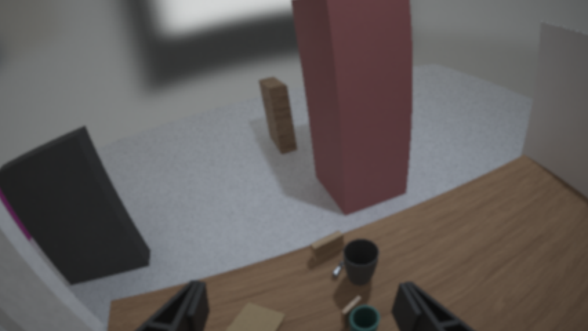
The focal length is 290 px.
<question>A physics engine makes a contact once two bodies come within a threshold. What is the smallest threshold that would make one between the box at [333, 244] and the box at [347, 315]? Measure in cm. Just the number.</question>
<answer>12.6</answer>
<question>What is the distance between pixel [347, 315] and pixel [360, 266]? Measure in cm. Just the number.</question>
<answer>7.4</answer>
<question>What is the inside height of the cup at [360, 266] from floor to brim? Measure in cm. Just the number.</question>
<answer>6.1</answer>
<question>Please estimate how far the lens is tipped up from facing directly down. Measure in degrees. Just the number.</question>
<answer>59</answer>
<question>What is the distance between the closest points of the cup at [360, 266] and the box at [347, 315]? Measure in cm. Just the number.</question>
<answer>4.4</answer>
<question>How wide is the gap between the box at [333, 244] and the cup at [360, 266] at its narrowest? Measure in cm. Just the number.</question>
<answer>4.4</answer>
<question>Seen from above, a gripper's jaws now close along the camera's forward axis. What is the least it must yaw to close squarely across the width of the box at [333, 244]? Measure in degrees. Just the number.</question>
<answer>27</answer>
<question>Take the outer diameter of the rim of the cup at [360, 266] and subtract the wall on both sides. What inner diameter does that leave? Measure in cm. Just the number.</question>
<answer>5.3</answer>
